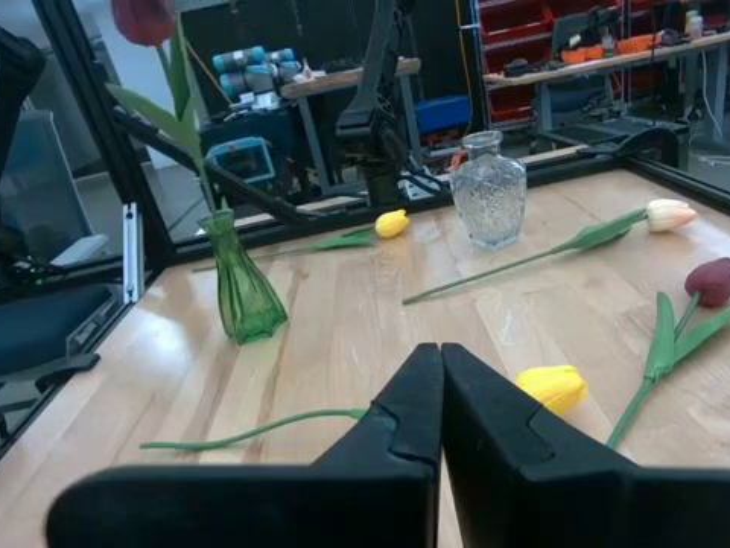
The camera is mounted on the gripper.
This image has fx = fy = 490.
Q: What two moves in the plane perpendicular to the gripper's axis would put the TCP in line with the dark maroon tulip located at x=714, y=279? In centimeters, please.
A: In the tool frame, pointing the fingers straight at the dark maroon tulip located at x=714, y=279 calls for a shift of 24.1 cm to the right and 8.2 cm down.
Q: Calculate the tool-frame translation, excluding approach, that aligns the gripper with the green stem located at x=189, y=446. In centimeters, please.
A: To line the gripper up with the green stem located at x=189, y=446 in its own frame, it should move 16.6 cm to the left and 19.4 cm down.
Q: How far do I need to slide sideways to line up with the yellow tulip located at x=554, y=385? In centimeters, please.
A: Looks like 8.7 cm to the right.
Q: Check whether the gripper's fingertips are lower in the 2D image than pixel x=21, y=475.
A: No.
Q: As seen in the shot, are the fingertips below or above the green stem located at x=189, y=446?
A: The fingertips appear above the green stem located at x=189, y=446 in the shot.
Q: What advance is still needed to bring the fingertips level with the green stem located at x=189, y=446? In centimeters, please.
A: It's 20.3 cm.
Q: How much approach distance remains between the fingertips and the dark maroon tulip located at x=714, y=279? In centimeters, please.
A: The dark maroon tulip located at x=714, y=279 is 26.6 cm ahead.
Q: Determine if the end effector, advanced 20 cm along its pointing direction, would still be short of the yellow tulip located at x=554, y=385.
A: no
